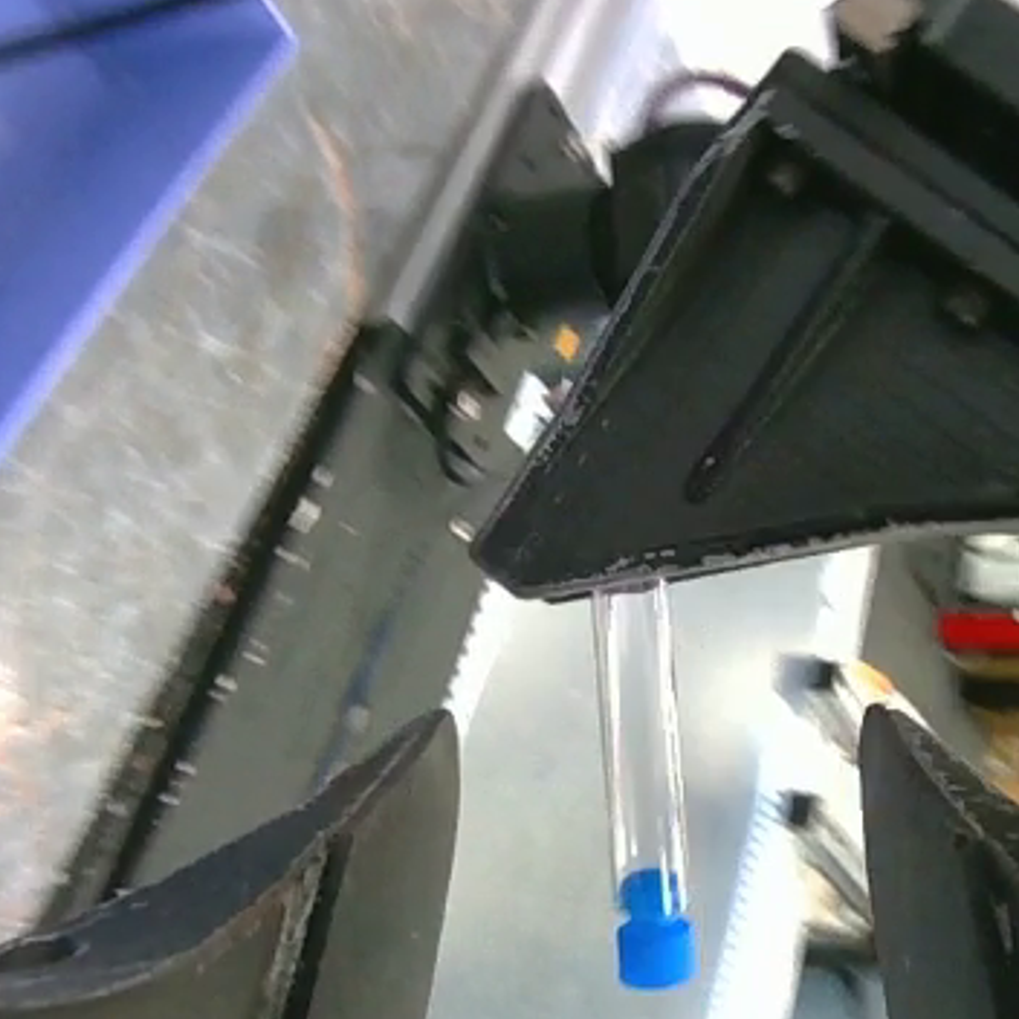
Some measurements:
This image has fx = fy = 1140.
Quick check: width of the blue-capped tube located at (638, 693)?

about 1.2 centimeters

Along the viewing direction, how far away is the blue-capped tube located at (638, 693)?

about 17.9 centimeters

Before I go further, how long is the blue-capped tube located at (638, 693)?

about 6.3 centimeters

how far away is the blue cap located at (658, 956) from the camera in this shot

about 17.9 centimeters

